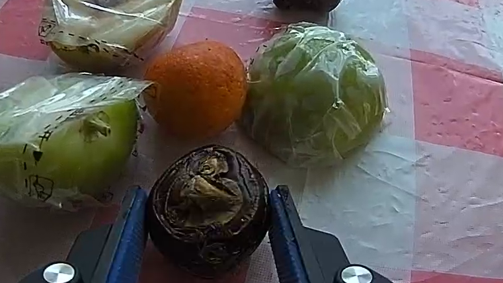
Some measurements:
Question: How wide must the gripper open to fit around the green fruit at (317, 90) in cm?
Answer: 5.3

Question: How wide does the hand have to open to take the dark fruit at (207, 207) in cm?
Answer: 3.7

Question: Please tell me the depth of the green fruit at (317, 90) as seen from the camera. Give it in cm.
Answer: 13.4

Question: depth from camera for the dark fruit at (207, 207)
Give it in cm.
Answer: 11.0

